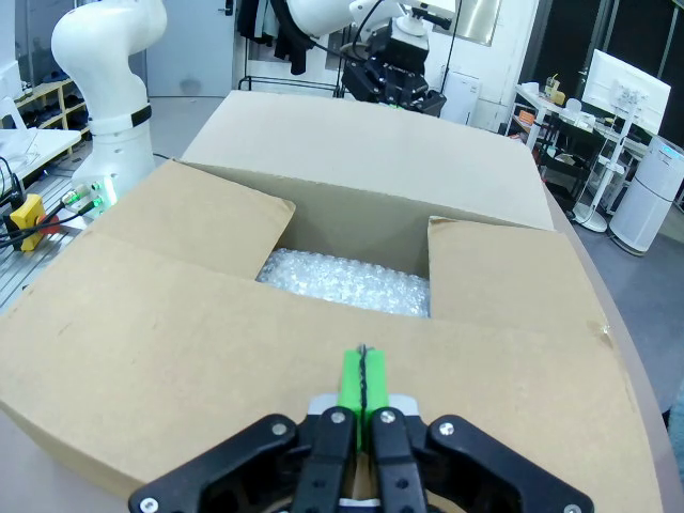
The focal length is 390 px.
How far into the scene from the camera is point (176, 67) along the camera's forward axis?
3442 millimetres

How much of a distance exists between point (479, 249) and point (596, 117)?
3200 millimetres

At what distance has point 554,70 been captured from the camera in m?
3.242

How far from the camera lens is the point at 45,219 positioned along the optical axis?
522 mm

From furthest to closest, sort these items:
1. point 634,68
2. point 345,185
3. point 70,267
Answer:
point 634,68 → point 345,185 → point 70,267

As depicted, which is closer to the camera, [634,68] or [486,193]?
[486,193]

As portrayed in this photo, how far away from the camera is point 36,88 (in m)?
1.960

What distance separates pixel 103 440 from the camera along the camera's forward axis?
0.120 m

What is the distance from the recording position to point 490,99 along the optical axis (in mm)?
3639

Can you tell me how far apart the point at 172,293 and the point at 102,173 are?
1.736 feet

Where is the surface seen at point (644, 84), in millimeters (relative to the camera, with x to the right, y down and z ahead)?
(2173, -1296, 1892)

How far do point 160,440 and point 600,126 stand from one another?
10.542 ft

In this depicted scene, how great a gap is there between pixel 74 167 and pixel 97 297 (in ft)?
2.808

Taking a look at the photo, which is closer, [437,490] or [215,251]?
[437,490]

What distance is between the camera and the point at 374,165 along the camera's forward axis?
320 millimetres

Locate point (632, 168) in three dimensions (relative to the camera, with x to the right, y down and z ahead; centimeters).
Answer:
(244.1, -81.6, 249.1)

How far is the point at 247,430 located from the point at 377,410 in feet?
0.128

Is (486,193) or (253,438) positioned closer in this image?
(253,438)

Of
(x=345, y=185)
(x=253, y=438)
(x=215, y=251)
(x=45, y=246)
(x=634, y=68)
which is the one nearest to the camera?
(x=253, y=438)

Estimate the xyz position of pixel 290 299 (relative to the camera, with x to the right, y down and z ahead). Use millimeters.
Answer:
(-28, 18, 199)

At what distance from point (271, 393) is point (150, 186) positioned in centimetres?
20.6

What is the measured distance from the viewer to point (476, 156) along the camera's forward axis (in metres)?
0.335

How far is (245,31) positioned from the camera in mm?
3160
